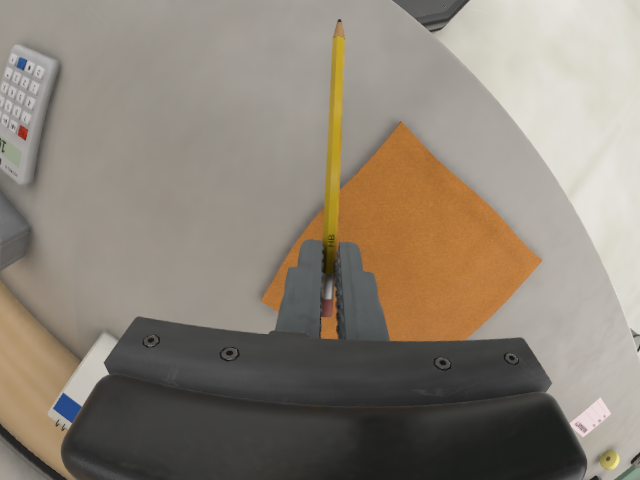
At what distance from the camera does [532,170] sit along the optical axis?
0.773ft

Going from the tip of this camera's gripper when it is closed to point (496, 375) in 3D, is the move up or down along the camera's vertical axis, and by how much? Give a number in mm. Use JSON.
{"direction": "down", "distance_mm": 24}

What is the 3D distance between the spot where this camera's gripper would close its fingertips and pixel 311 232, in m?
0.100

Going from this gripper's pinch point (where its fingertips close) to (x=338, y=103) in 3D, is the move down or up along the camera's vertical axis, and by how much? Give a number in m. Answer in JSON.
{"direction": "up", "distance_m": 0.082}

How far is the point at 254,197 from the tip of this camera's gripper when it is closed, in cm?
12.0

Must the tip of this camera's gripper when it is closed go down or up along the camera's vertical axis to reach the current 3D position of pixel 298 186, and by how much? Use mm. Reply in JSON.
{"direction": "up", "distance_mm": 52}

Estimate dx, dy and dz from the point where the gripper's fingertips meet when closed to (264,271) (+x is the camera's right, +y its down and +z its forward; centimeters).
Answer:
(-5.5, 1.9, 11.9)

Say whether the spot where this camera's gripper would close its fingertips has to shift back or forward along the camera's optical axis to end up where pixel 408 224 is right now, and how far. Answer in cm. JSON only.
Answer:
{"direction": "forward", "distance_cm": 9.3}

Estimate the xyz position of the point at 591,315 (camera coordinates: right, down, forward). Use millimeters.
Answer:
(344, 96, 290)

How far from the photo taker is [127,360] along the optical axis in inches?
2.38

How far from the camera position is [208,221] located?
268mm

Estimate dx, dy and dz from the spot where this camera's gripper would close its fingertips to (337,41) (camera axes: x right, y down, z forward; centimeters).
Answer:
(0.5, -12.4, -0.6)

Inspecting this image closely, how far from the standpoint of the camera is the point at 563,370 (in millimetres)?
323

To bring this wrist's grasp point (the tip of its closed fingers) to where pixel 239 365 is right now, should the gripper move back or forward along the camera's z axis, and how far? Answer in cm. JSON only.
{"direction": "back", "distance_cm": 9.9}

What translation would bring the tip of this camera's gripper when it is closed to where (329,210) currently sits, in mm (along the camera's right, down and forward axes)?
(0, -24, -4)

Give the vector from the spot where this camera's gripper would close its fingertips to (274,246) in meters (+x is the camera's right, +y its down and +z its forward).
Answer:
(-0.044, -0.004, 0.110)

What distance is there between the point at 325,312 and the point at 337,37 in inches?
6.11

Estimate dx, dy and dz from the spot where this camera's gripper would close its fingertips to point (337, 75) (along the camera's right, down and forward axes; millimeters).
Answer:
(5, -100, -5)
